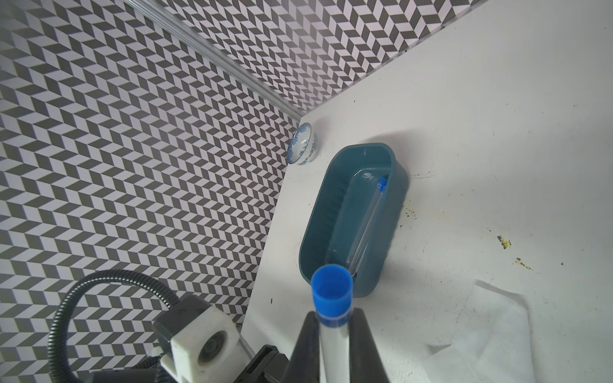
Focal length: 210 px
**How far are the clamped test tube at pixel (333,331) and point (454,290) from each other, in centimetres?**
Estimated: 24.1 cm.

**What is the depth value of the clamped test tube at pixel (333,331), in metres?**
It's 0.079 m away.

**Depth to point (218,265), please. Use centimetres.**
Around 63.6 cm.

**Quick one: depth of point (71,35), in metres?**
Estimated at 0.467 m.

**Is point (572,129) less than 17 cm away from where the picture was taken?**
No.

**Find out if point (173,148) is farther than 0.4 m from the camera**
Yes.

